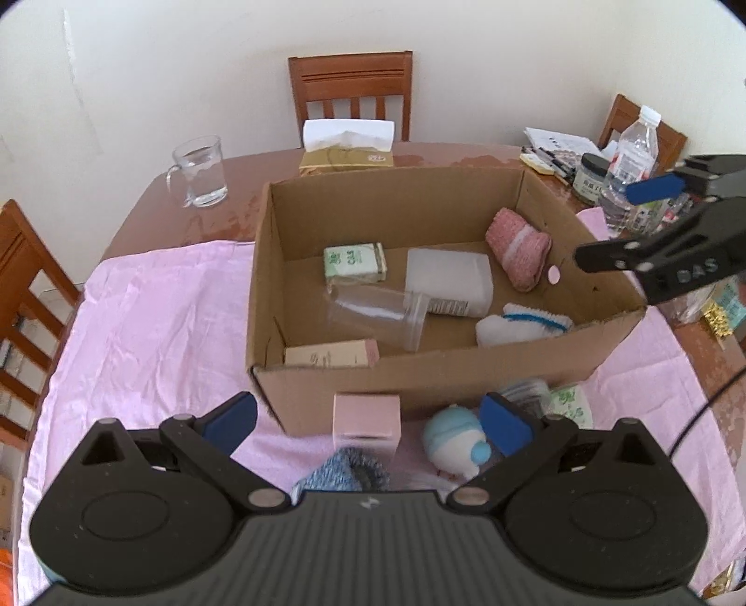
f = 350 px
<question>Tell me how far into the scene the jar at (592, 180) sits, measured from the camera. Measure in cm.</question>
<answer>46.8 cm</answer>
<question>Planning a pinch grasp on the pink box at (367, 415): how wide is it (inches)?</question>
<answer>1.5 in</answer>
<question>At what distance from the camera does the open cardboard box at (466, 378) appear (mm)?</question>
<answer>210 mm</answer>
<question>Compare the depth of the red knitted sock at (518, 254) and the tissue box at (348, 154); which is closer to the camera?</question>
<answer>the red knitted sock</answer>
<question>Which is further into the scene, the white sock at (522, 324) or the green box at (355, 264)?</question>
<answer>the green box</answer>
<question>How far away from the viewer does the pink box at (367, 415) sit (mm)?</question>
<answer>190 mm</answer>
